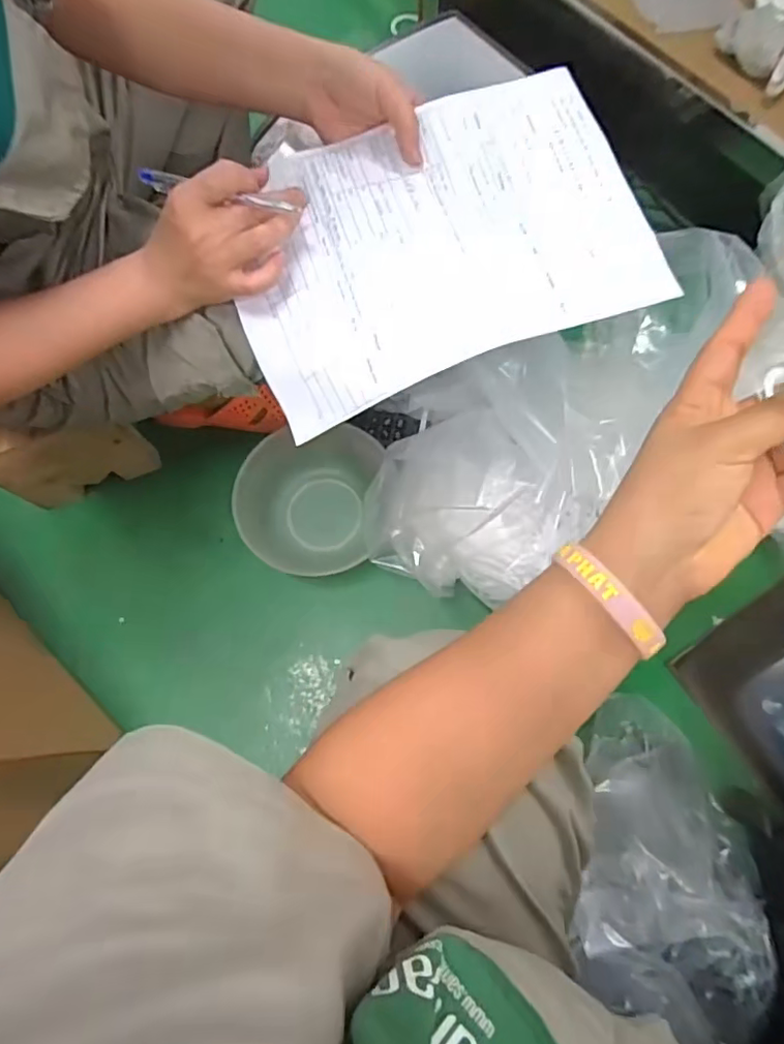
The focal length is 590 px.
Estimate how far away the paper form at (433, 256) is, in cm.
43.1
